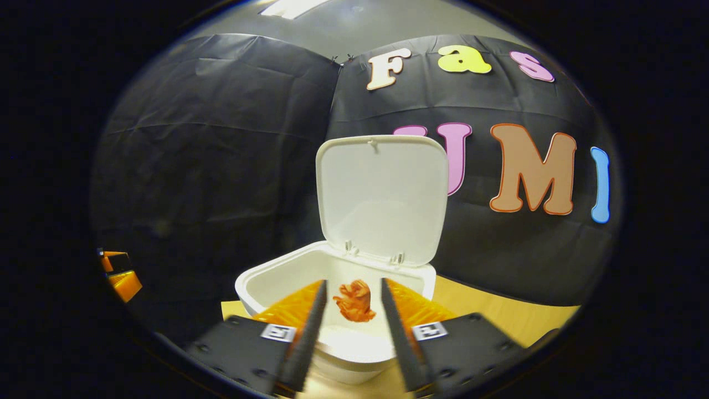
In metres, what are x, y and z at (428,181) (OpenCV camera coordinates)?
(0.098, -0.050, 0.205)

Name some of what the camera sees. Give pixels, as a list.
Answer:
- crumpled orange paper (353, 301)

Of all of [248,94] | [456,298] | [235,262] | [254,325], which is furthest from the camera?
[235,262]

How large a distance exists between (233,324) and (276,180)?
3.264ft

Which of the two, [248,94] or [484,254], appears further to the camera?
[248,94]

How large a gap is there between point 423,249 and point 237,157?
976mm

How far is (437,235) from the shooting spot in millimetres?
218

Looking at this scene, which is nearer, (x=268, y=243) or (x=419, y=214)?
(x=419, y=214)

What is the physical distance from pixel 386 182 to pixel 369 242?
10.8 centimetres

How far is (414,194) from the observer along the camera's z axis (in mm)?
219

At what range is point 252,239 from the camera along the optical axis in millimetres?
981

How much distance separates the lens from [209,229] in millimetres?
784

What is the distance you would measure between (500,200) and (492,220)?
8.6 centimetres

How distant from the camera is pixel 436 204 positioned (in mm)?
208

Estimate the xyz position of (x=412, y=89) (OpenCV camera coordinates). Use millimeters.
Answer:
(262, -585, 531)

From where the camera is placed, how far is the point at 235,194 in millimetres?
850

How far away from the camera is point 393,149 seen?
0.699 feet

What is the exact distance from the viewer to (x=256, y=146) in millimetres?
826
